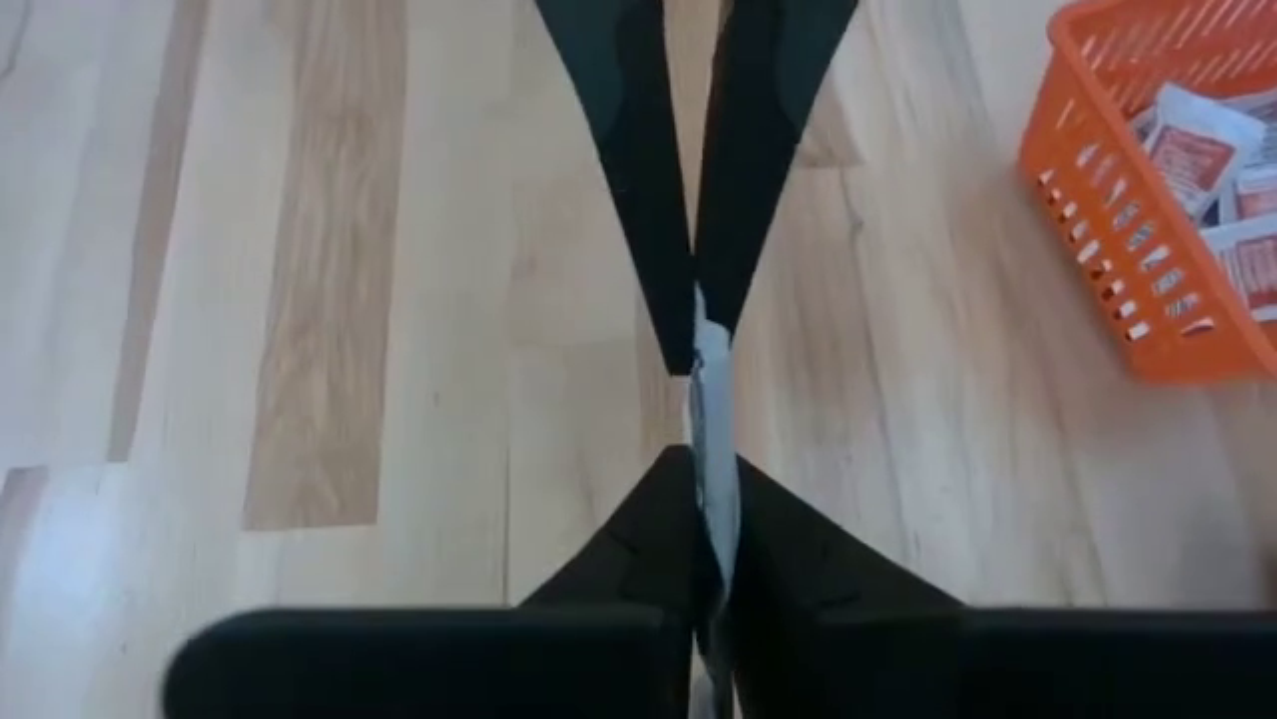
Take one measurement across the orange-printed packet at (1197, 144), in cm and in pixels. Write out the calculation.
Physical span ≈ 3.0 cm
Endpoints: (1157, 113), (1234, 174)
Span in the image = √((1234 - 1157)² + (174 - 113)²) = 98 px
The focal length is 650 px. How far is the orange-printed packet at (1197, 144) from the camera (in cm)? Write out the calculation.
Distance = focal length · physical span / span in the image = 650 · 3.0 / 98 = 19.9 cm
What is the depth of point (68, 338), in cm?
23.5
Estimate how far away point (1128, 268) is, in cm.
18.2
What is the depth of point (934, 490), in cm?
19.7
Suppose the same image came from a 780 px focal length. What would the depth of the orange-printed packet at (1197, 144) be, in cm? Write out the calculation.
Distance = focal length · physical span / span in the image = 780 · 3.0 / 98 = 23.9 cm
